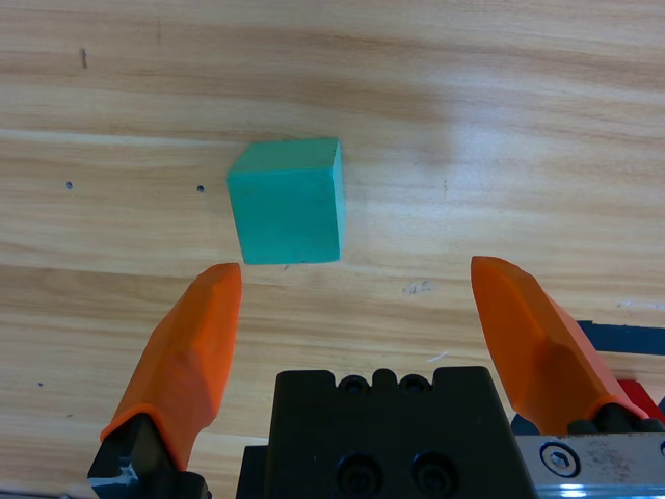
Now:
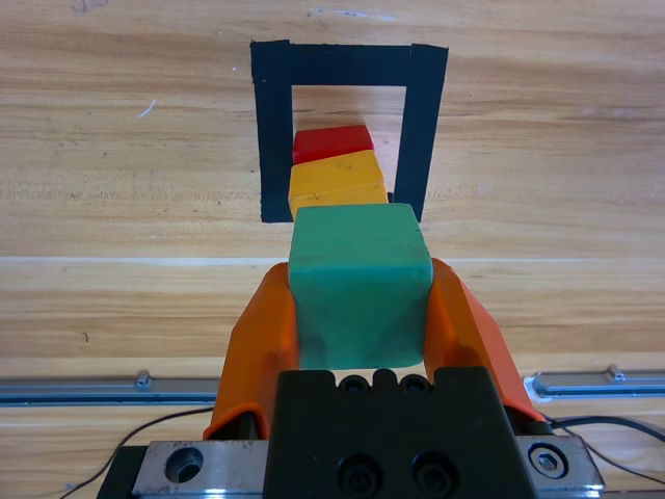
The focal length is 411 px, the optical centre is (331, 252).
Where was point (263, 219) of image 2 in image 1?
hidden
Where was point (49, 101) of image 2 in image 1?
[352, 346]
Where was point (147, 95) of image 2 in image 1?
[442, 348]
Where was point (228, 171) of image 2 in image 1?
hidden
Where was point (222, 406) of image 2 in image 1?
on the gripper
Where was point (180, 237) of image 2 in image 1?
hidden
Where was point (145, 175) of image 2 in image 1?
hidden
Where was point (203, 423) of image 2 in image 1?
out of view
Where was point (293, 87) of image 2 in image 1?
hidden
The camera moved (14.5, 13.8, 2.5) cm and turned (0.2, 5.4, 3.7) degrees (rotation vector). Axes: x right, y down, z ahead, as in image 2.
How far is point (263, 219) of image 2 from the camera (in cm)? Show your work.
Same point in image 1: hidden, so can't triangulate
Depth by eye ≈ 26.0 cm
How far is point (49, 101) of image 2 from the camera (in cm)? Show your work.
Same point in image 1: (352, 346)
Lens distortion: small
Without the rotation = (352, 346) rotated by (-0.2, -5.4, -3.7) degrees = (319, 347)
Parallax in x = 319 − 49 = 270 px
Pixels from centre = 319 − 331 = -12 px
Depth = (focal length × move right − pixels from centre × move ahead) / parallax = (411 × 14.5 − (-12) × 2.5) / 270 = (5959.5 − (-30)) / 270 = 5989.5 / 270 = 22.2 cm
